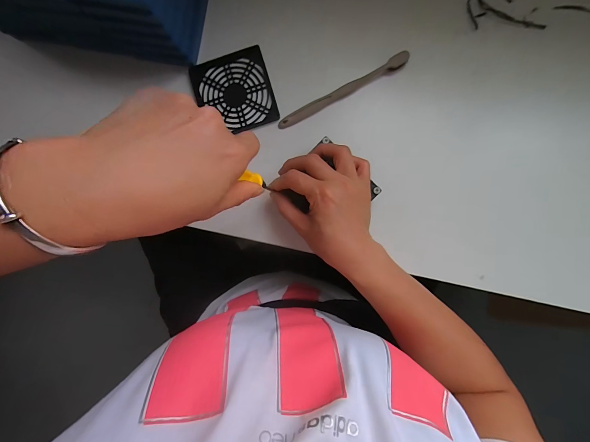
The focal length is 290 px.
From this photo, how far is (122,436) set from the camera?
174 mm

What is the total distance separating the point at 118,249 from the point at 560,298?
168.8 centimetres

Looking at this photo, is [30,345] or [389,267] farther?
[30,345]

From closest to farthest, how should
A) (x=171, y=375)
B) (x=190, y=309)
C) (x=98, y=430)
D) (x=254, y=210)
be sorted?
1. (x=98, y=430)
2. (x=171, y=375)
3. (x=254, y=210)
4. (x=190, y=309)

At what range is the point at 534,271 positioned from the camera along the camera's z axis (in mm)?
797

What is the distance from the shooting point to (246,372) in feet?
0.71

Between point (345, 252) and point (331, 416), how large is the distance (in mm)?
139

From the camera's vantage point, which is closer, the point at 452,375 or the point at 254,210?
the point at 452,375

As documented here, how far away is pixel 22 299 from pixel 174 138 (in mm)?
1512

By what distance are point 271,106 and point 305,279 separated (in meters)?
0.30

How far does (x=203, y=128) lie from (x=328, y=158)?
169 mm

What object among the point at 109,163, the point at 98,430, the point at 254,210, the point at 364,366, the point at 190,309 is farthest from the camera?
the point at 190,309

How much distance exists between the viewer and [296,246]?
1.206 ft

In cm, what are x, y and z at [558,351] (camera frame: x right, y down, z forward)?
(115.5, 57.3, 125.5)

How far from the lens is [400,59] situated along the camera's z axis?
34.5cm

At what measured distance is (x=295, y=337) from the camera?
270 mm

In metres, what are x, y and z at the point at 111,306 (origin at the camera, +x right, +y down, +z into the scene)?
(-0.898, 0.417, 1.397)

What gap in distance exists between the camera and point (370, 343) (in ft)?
0.86

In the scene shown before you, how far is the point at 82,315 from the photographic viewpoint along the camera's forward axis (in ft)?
4.41

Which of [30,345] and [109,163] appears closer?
[109,163]

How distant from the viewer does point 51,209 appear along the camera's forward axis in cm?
12.7

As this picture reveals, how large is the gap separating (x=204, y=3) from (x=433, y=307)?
455mm

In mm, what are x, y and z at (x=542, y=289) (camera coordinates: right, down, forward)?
(674, 187, 779)
